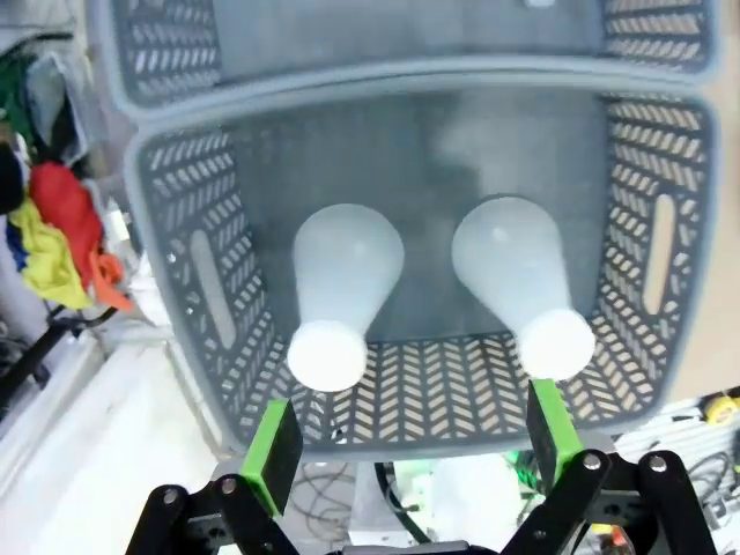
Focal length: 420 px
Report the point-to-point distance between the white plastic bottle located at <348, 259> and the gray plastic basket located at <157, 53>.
17.0 centimetres

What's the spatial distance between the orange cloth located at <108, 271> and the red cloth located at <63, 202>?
26.5 centimetres

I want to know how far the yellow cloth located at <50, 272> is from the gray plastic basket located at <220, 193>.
121.4 centimetres

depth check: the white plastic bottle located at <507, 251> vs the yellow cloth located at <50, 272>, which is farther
the yellow cloth

